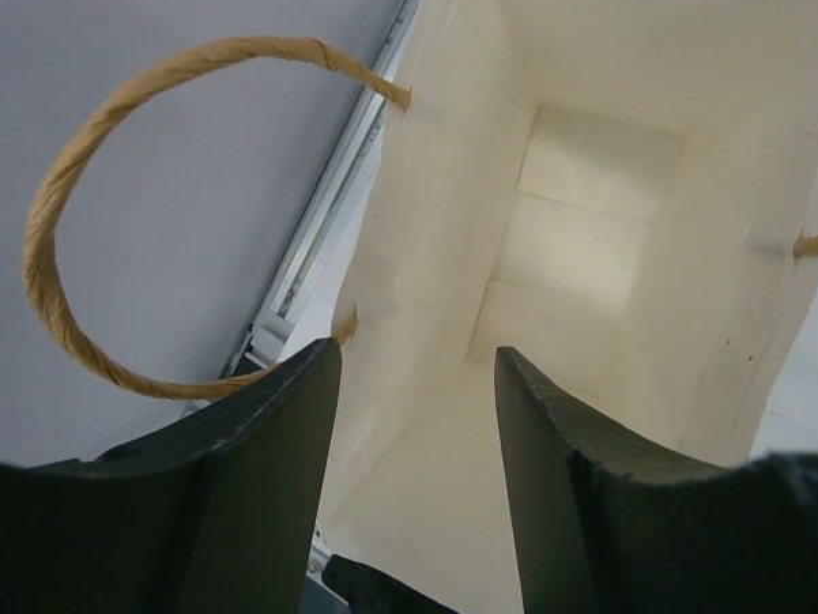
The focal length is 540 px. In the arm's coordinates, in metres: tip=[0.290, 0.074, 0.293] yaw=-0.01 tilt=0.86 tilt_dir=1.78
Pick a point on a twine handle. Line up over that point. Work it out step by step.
Twine handle: pixel (215, 55)
Spot straight below the gripper: (517, 296)
Offset right in the image ≈ -0.016 m
Offset up in the image ≈ 0.060 m
Image right, in the arm's axes = (cos(yaw), sin(yaw)) = (cos(-0.01), sin(-0.01)) = (1.000, -0.010)
Image up, in the arm's axes = (-sin(yaw), cos(yaw)) = (0.010, 1.000)
Move = offset right * image right + offset up * image up = -0.016 * (1.000, -0.010) + 0.060 * (0.010, 1.000) = (-0.015, 0.060) m
Target = tip + move = (0.290, 0.074) + (-0.015, 0.060) = (0.275, 0.134) m
Length of the move = sqrt((-0.015)^2 + 0.060^2) = 0.062 m
Lined up before the move (within 0.02 m)? 0.062 >= 0.02, so no
